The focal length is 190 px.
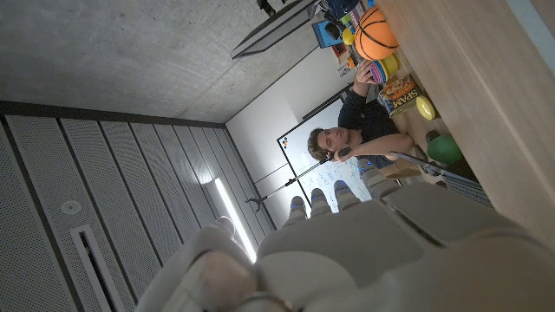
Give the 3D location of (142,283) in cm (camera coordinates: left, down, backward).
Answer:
(78.7, 63.0, -111.4)

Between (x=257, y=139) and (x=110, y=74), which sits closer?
(x=110, y=74)

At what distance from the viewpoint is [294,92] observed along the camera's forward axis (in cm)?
234.7

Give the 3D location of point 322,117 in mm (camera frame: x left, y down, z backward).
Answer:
(-446, -452, -1961)

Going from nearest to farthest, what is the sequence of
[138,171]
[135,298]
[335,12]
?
[335,12] → [135,298] → [138,171]

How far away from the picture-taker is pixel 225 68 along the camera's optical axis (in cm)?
168.0

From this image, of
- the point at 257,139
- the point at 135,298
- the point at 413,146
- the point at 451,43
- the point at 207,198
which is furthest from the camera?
the point at 257,139

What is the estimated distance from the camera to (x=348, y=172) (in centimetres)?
192.9

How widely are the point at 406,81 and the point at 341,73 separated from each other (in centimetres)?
155.1

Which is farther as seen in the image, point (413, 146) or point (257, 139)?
point (257, 139)

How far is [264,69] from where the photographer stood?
2062mm

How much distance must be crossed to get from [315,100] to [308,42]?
56.2cm

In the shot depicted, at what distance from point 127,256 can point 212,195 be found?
2.711 feet

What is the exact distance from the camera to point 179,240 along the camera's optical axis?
141.5 centimetres

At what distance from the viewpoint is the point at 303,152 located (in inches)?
81.85

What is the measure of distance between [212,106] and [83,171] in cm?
125.0

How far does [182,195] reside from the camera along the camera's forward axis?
1.615m

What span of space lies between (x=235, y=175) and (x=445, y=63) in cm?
221.7

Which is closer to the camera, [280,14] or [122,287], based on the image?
[280,14]

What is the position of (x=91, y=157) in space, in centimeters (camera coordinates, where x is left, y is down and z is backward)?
(115.6, -4.7, -118.8)

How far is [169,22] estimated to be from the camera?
1.076m

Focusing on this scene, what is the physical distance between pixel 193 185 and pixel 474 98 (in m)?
1.843

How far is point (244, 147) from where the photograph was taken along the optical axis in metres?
2.639
